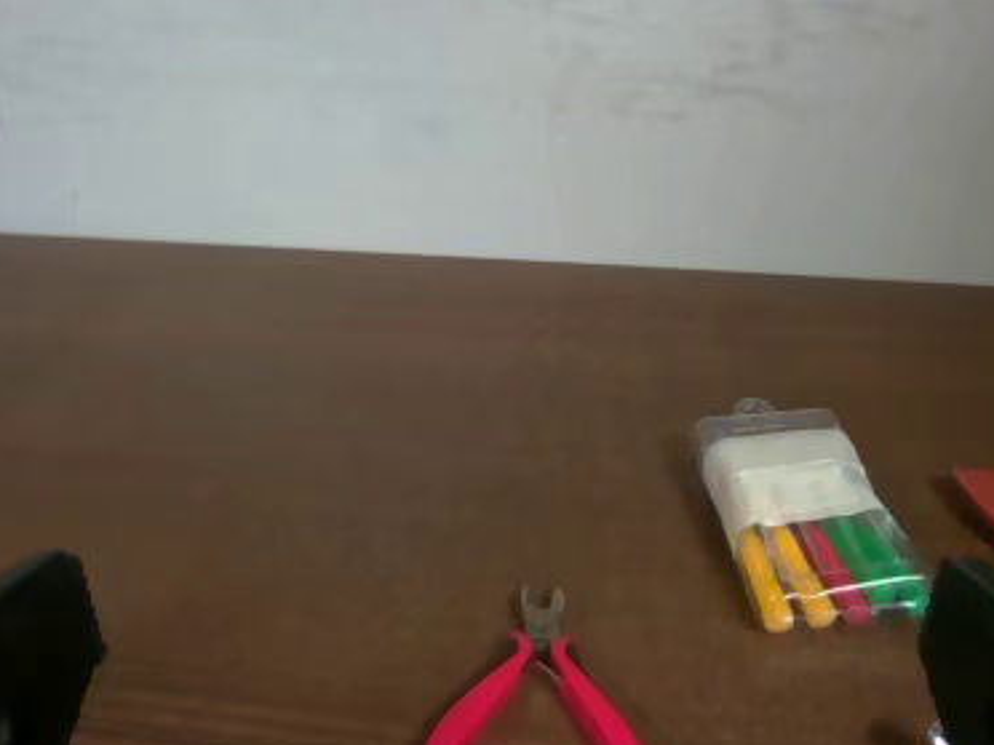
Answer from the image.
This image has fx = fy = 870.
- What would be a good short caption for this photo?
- Hand tool and colorful pack on a brown tabletop
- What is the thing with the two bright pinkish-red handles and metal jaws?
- It's a pair of pliers or small cutters.
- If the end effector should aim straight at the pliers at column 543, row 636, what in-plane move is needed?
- 1.5 centimeters right; 17.8 centimeters down
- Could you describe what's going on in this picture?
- A dark brown wooden surface lies in front of a pale, whitish background. On it are an open hand tool and a clear pack of colorful sticks, with a bit of something red at the right edge. Dark gripper fingers poke in from the lower left and right.
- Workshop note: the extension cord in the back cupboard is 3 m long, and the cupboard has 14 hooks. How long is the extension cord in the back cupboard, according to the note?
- 3 m
